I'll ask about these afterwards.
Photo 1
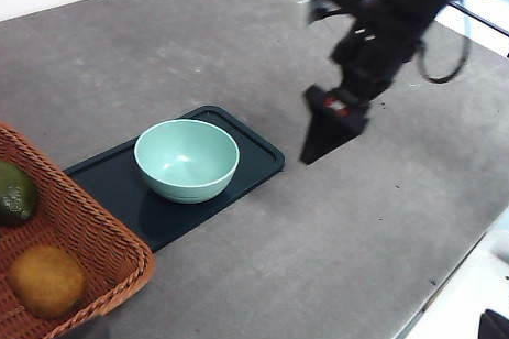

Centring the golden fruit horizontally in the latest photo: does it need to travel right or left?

Right.

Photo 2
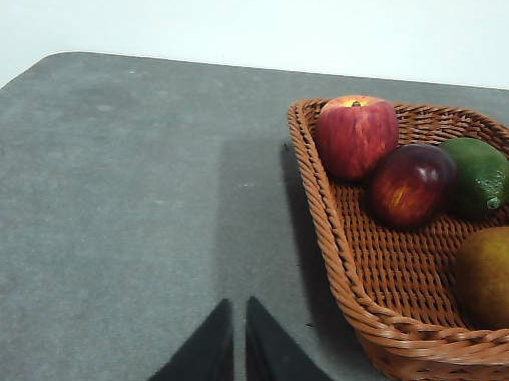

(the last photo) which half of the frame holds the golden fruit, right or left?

Right.

